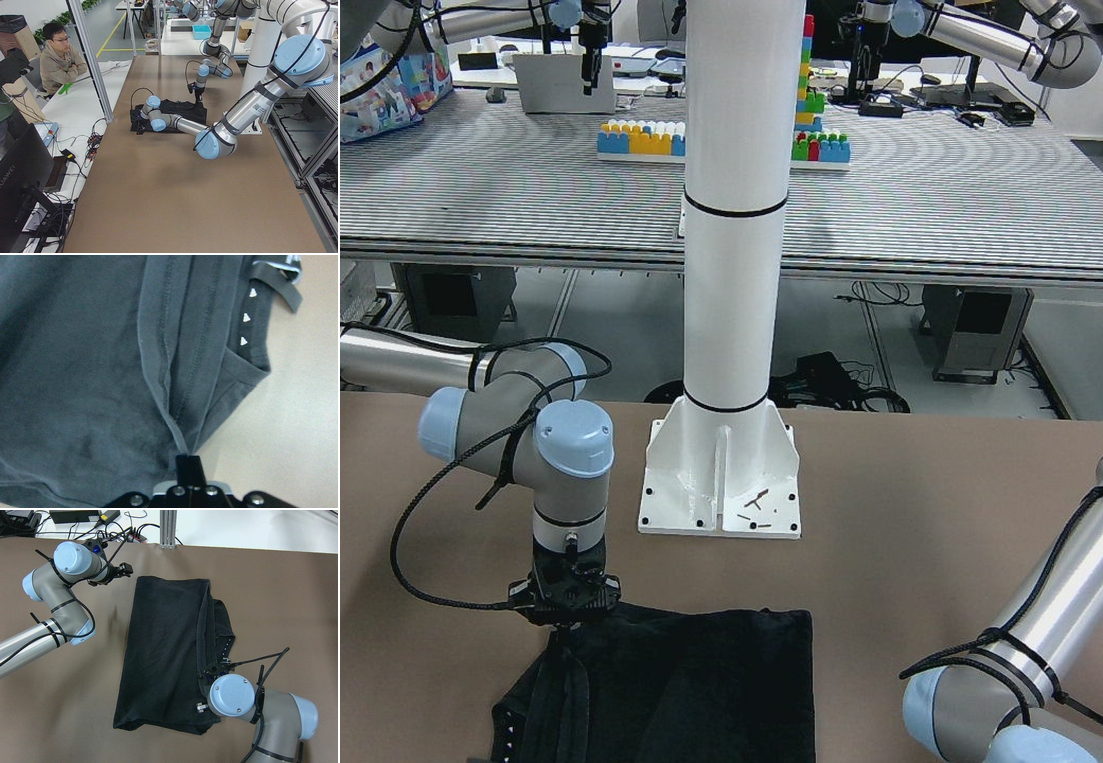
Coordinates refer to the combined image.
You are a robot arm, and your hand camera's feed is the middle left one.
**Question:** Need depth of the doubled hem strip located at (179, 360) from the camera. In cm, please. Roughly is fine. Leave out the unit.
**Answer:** 18

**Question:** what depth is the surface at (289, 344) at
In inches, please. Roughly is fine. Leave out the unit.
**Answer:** 8

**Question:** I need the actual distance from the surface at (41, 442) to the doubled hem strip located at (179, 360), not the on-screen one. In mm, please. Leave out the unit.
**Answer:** 114

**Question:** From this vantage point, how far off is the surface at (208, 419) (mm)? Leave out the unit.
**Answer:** 175

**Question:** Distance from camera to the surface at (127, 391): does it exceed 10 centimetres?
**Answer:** yep

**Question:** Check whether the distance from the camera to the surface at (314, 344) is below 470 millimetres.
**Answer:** yep

